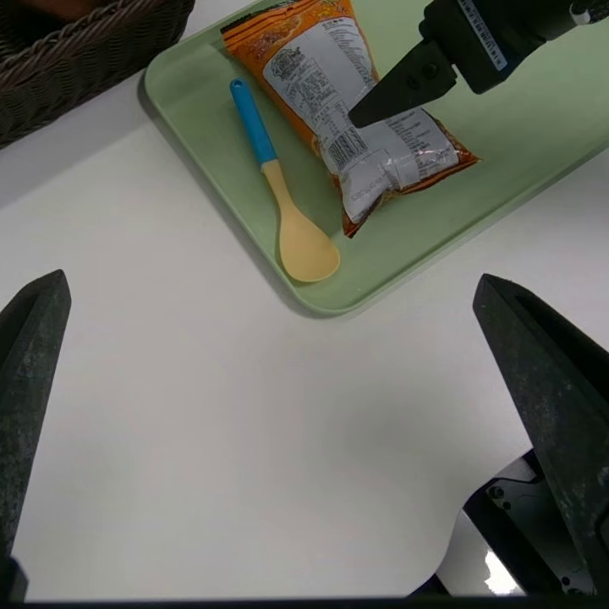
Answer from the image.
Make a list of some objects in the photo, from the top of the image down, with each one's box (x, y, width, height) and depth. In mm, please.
1. orange snack bag: [222, 0, 257, 237], 395 mm
2. spoon with blue handle: [230, 79, 111, 204], 399 mm

